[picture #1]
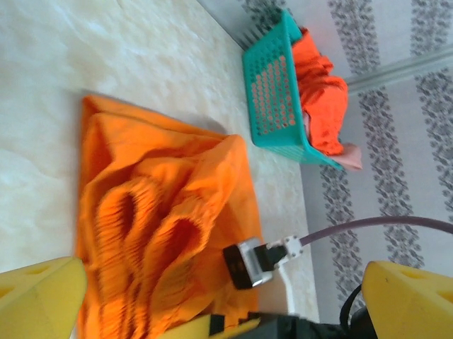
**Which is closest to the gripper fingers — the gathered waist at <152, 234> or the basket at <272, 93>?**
gathered waist

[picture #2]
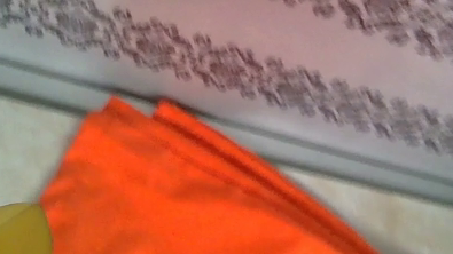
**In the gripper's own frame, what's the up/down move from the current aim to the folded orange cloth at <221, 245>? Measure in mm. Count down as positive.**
207

